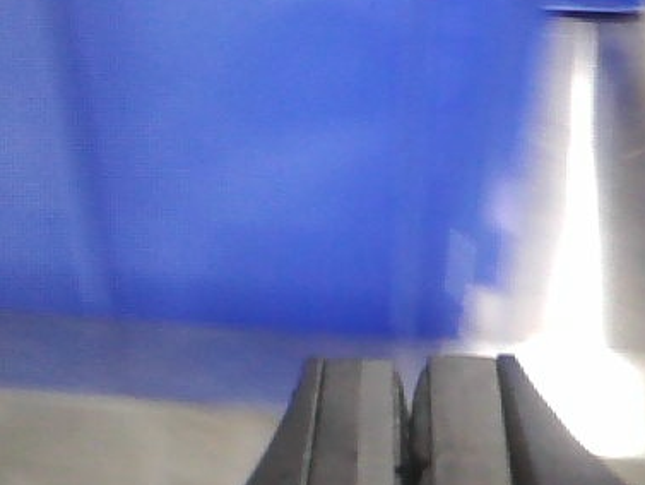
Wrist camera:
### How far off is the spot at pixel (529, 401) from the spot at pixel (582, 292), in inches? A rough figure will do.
~9 in

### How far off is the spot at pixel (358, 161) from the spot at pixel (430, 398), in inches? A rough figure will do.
~5 in

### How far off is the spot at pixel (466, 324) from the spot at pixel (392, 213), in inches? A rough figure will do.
~2 in

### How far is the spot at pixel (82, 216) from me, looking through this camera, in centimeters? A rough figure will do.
~27 cm

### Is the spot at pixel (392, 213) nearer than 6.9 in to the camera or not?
Nope

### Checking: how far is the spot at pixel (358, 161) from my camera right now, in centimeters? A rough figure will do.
~24 cm

